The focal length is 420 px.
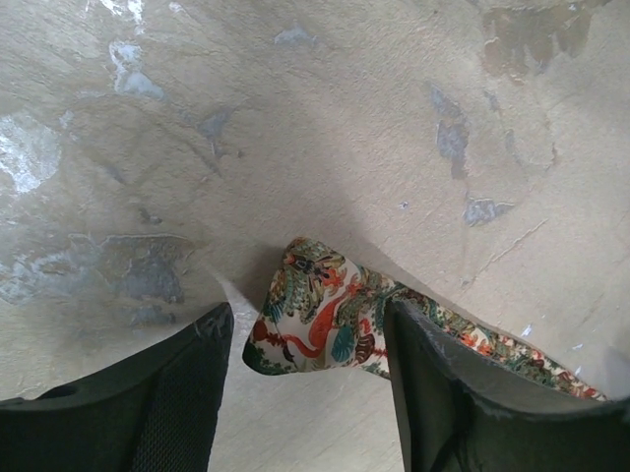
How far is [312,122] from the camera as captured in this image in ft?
0.465

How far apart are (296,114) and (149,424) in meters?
0.098

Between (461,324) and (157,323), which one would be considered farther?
(461,324)

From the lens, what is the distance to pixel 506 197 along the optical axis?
185mm

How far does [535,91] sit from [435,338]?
12.4 cm

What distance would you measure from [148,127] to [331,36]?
0.207 ft

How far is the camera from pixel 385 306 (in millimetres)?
158

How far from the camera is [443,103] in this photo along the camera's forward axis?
0.158 m

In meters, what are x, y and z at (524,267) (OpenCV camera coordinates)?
(0.105, 0.016, 0.206)

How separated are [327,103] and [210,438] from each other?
111 millimetres

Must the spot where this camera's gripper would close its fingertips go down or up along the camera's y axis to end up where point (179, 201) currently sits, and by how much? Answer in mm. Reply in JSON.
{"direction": "up", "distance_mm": 37}

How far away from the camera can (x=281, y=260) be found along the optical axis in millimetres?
153

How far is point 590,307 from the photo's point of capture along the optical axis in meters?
0.240

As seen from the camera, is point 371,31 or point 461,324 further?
point 461,324

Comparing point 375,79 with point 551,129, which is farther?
point 551,129

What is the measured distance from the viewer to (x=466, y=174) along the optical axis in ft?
0.567

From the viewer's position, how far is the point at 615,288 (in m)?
0.244

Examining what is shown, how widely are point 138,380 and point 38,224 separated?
0.067 meters

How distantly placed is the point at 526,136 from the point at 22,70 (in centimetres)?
17.9

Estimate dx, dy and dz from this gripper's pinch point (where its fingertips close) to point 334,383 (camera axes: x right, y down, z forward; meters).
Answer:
(0.008, 0.038, 0.036)

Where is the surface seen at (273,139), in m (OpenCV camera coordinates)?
(-0.013, -0.031, 0.139)

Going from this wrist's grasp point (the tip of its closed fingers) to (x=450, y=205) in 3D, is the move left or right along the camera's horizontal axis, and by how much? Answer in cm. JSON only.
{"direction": "right", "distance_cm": 5.6}

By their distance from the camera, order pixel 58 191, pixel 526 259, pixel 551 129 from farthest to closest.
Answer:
1. pixel 526 259
2. pixel 551 129
3. pixel 58 191

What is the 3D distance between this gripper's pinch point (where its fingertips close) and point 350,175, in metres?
0.050

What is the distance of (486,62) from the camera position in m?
0.159

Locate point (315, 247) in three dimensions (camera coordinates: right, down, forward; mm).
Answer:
(0, 4, 147)

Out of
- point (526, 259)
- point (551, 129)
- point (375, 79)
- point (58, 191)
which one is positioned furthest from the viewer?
point (526, 259)
